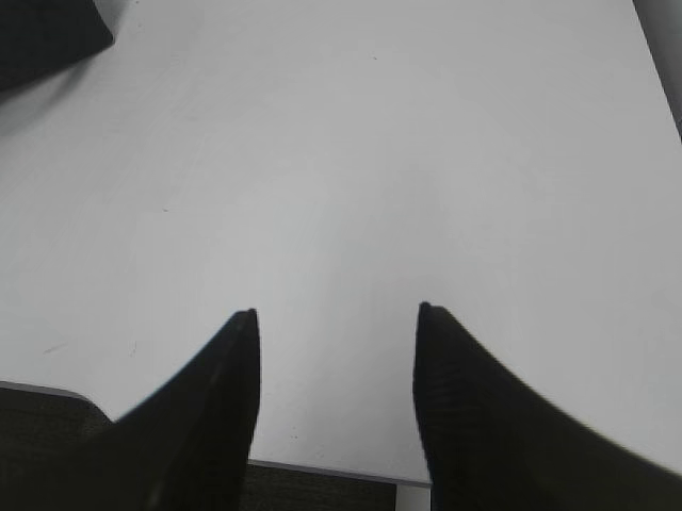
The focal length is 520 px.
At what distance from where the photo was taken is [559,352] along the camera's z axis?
35.9 centimetres

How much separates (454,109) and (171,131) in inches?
10.08

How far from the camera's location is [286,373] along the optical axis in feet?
1.109

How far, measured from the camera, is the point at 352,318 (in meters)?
0.362

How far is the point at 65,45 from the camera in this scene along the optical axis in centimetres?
45.9

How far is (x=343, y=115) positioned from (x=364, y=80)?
0.177 ft

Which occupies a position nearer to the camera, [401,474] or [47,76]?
[401,474]

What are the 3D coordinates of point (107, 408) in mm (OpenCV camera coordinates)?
(-143, 104, 318)

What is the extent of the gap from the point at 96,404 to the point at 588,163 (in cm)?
42.5

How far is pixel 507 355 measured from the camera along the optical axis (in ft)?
1.166

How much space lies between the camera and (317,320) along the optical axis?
0.360m

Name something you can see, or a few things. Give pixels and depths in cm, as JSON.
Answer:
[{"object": "lunch bag", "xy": [48, 38], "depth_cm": 44.3}]

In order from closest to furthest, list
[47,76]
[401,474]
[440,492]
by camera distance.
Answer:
[440,492]
[401,474]
[47,76]

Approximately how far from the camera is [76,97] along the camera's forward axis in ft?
1.515

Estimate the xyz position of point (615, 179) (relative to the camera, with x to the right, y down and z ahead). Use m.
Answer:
(0.234, -0.049, 0.453)

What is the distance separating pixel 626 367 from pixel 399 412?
0.525 ft

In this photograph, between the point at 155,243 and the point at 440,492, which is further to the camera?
the point at 155,243

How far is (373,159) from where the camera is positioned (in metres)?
0.448
